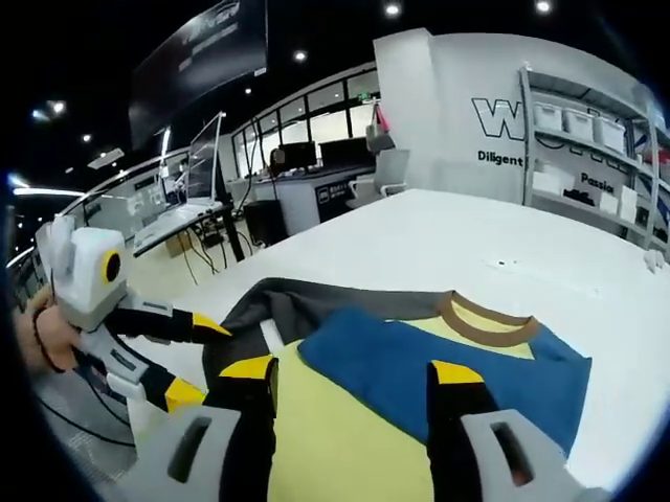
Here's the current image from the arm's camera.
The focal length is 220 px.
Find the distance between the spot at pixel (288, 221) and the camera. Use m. 2.43 meters.
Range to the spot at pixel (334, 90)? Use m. 3.07 meters.
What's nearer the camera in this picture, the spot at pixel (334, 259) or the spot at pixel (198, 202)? The spot at pixel (334, 259).
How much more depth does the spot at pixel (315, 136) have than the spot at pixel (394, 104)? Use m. 1.71 meters.
